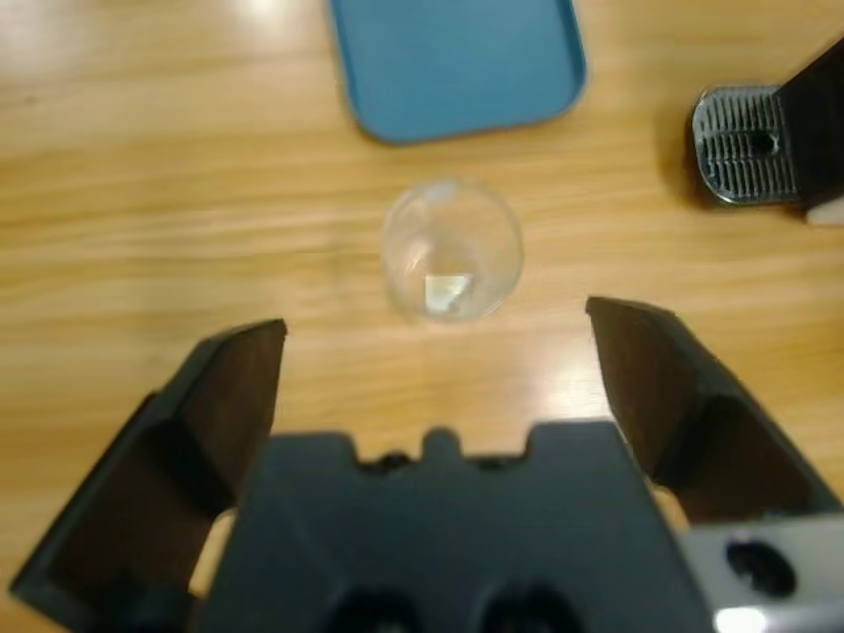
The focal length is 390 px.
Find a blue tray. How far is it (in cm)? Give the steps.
Position in the image: (435, 69)
Edge pixels: (344, 71), (586, 71)
Size in pixels = 586 - 344 = 242 px
True size: about 17.1 cm
Depth = focal length * true size / size in pixels = 390 * 17.1 / 242 = 27.6 cm
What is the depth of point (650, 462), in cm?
8.5
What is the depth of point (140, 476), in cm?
6.9
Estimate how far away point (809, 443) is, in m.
0.28
